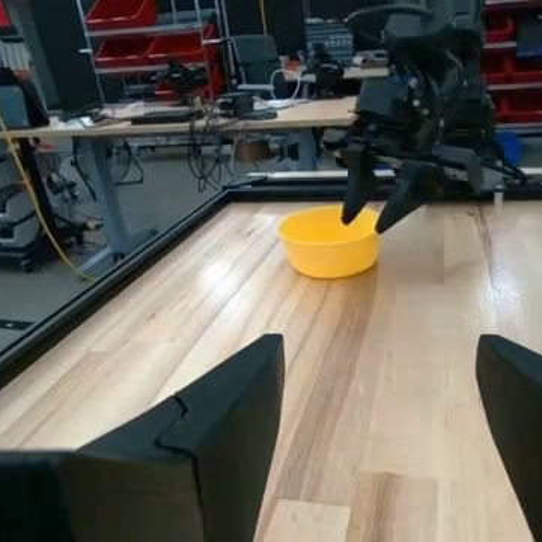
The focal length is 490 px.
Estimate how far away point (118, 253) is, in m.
2.925
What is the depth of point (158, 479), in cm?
5.1
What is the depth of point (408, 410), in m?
0.340
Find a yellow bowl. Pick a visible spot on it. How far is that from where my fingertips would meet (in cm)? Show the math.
Where the fingertips would meet: pixel (385, 361), depth ≈ 11.0 cm
Yellow bowl: pixel (330, 249), depth ≈ 51.0 cm
Ahead = object depth − fingertip depth = 51.0 − 11.0 = 40.0 cm
Right of the fingertips ≈ -2.0 cm
Down from the fingertips ≈ -4.7 cm
Straight-line distance = √(ahead² + right² + down²) = √(40.0² + (-2.0)² + (-4.7)²) = 40.3 cm
